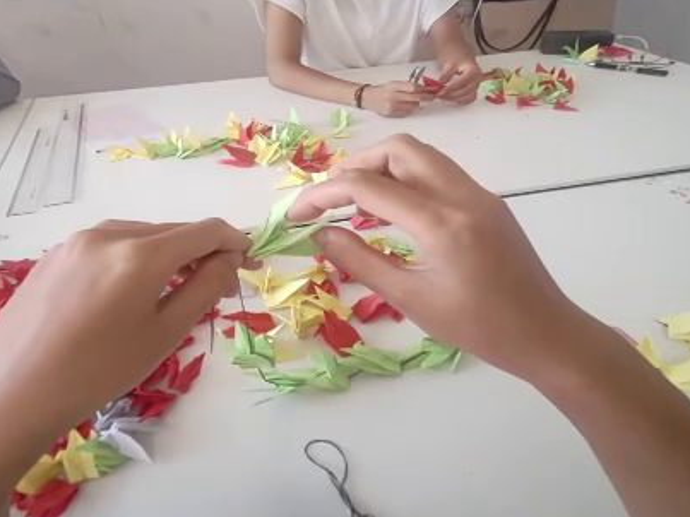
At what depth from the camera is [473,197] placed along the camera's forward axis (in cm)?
21.5

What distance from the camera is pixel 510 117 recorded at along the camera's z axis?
85.0 cm

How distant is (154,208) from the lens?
2.006ft

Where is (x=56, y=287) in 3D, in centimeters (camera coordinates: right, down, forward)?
(-10.7, 1.4, 19.7)

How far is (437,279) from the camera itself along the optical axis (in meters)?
0.215

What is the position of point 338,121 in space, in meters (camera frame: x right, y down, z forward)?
(-0.010, -0.278, 0.802)

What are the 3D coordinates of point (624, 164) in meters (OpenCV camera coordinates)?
(0.363, -0.165, 0.720)

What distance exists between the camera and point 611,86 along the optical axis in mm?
942

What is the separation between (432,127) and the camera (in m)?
0.822

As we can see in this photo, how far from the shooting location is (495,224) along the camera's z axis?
212 millimetres

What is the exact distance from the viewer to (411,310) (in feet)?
0.740

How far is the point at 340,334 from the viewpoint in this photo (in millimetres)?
454
